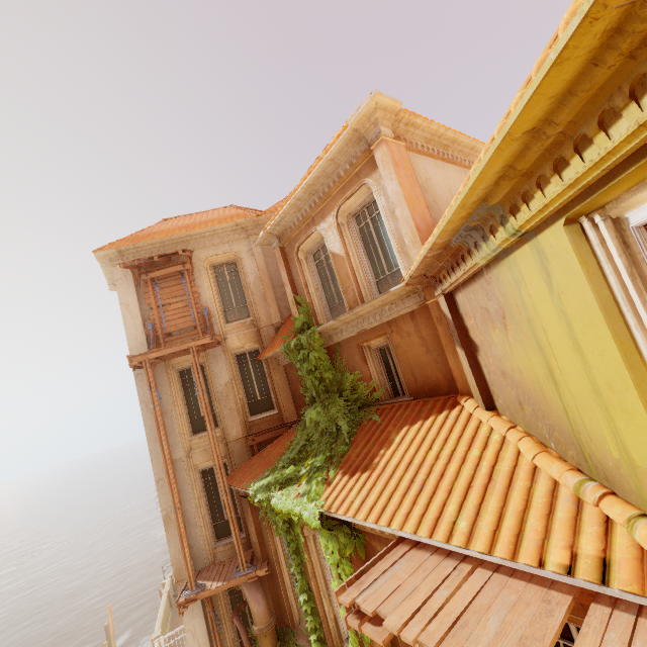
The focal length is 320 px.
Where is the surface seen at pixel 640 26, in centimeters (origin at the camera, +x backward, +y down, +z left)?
(-166, -152, -162)

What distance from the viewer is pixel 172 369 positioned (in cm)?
1250

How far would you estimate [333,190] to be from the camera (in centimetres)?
891

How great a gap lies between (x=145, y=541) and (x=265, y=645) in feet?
243

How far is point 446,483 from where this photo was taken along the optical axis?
495 centimetres

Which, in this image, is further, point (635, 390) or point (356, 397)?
point (356, 397)

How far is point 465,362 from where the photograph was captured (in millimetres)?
6023

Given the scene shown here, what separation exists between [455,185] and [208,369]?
1057cm

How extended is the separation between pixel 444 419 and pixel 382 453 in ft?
4.75

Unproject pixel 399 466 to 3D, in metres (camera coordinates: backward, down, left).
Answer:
(-6.05, 2.68, -1.43)

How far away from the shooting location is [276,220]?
10.5 metres

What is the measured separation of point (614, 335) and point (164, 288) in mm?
13465

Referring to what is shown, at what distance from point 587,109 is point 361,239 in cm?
693

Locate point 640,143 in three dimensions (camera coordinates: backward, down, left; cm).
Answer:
(-208, -116, -203)

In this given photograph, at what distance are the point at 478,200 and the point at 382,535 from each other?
18.4ft

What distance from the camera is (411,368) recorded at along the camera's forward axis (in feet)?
25.8

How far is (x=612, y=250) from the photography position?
2.74 metres

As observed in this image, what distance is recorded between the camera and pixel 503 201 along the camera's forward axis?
11.1 feet

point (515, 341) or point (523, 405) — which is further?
point (523, 405)

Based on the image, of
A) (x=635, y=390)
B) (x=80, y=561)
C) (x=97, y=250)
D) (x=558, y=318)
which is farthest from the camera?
(x=80, y=561)

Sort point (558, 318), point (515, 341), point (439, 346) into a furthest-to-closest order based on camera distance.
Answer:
point (439, 346)
point (515, 341)
point (558, 318)

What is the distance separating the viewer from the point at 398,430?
7.14 meters

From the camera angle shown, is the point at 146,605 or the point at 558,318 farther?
the point at 146,605
